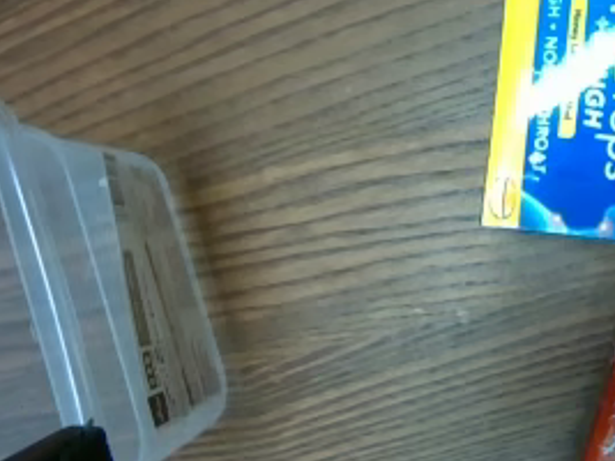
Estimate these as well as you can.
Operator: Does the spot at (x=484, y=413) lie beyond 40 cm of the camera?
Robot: No.
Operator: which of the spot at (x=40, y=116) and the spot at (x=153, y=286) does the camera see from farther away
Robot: spot at (x=40, y=116)
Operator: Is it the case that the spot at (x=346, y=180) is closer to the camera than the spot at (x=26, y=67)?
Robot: Yes.
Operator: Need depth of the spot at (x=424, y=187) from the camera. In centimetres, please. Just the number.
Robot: 28
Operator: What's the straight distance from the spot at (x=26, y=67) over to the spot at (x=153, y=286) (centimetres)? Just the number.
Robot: 12
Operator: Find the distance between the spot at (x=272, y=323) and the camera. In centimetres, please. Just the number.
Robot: 30
